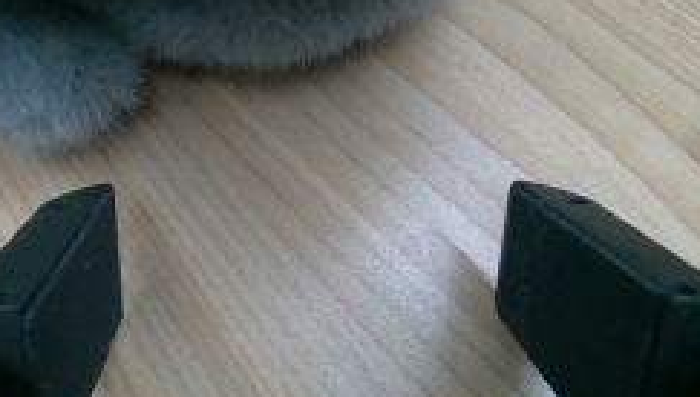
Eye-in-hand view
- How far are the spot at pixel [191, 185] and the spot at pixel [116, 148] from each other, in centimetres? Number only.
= 1.7
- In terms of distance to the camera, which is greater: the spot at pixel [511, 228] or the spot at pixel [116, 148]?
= spot at pixel [116, 148]
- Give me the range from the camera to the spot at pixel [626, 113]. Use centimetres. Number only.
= 13.5
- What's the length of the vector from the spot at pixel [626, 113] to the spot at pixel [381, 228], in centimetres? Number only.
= 5.8
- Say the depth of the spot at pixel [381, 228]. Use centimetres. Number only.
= 11.6
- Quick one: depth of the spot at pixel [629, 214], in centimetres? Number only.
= 12.4
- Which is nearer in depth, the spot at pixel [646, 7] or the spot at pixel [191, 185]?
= spot at pixel [191, 185]
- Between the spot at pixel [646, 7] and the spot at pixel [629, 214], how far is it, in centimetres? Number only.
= 5.4
